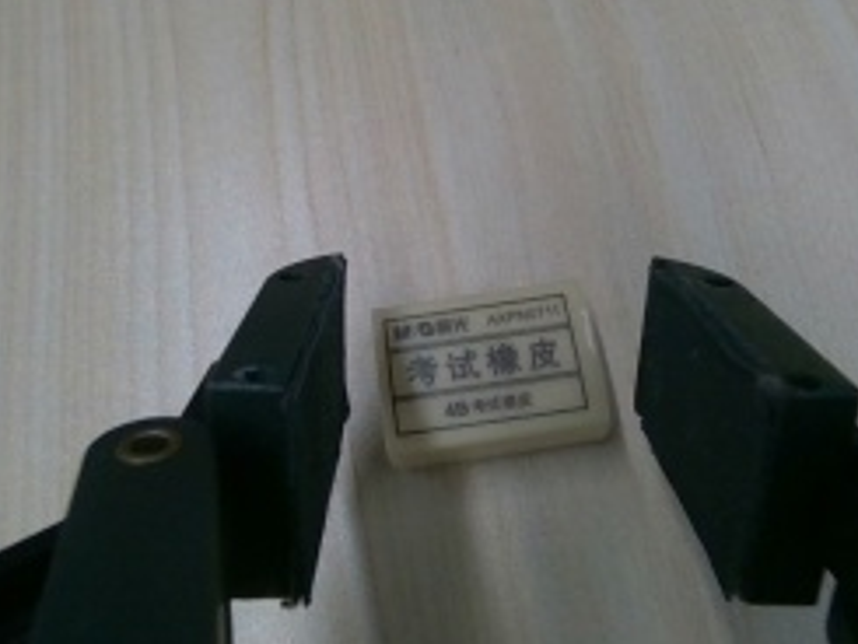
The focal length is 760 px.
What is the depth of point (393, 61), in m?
0.15
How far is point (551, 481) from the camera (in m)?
0.12
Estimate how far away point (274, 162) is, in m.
0.14
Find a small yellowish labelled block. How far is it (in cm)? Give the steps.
Pixel: (495, 390)
Edge pixels: (384, 390), (599, 359)
Size in the image = sqrt((599 - 384)^2 + (390 - 359)^2) = 217 px
True size: about 3.1 cm
Depth = focal length * true size / size in the image = 760 * 3.1 / 217 = 10.9 cm
